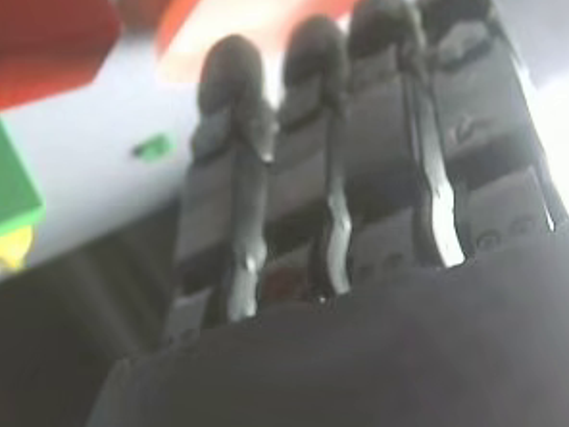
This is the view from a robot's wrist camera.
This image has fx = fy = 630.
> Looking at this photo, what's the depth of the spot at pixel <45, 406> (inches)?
29.1 inches.
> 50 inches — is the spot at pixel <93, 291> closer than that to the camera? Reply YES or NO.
YES.
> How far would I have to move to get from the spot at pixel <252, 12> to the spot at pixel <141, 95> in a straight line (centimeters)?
8.8 centimeters.
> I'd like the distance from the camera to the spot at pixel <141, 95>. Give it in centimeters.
36.7 centimeters.
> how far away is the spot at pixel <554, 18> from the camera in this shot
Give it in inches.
17.5 inches.
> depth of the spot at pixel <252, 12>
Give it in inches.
12.7 inches.
